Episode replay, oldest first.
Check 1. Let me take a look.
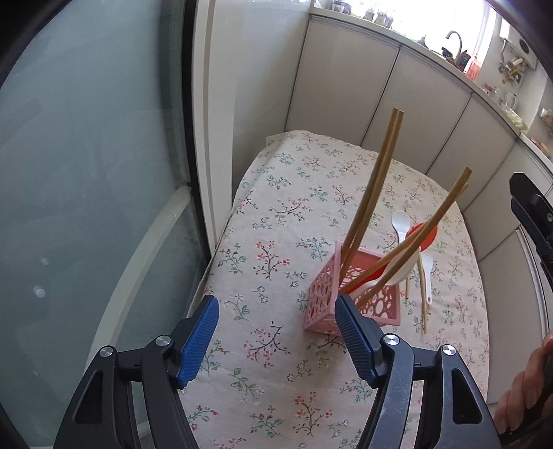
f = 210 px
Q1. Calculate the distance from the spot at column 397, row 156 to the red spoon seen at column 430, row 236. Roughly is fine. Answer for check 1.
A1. Roughly 38 inches.

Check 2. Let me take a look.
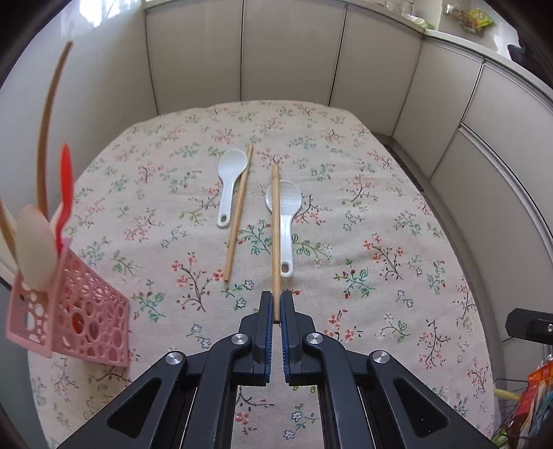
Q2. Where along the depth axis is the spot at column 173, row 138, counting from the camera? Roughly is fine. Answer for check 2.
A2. Roughly 13 inches.

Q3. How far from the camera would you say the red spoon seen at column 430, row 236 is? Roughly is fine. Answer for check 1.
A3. Roughly 7 inches.

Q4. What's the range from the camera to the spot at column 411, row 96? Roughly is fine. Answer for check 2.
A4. Roughly 28 inches.

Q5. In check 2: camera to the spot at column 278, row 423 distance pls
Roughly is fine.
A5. Roughly 5 inches.

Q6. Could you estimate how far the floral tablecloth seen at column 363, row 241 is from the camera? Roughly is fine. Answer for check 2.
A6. Roughly 9 inches.

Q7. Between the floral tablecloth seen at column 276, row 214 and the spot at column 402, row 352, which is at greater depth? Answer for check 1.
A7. The floral tablecloth seen at column 276, row 214.

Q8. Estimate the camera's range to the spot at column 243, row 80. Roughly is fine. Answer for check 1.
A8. Roughly 16 inches.

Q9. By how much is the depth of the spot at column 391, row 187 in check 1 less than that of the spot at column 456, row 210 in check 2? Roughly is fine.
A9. 6 inches.

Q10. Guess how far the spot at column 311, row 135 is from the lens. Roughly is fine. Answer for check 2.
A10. Roughly 14 inches.

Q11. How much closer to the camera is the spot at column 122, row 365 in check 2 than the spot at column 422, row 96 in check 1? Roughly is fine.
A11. 19 inches.

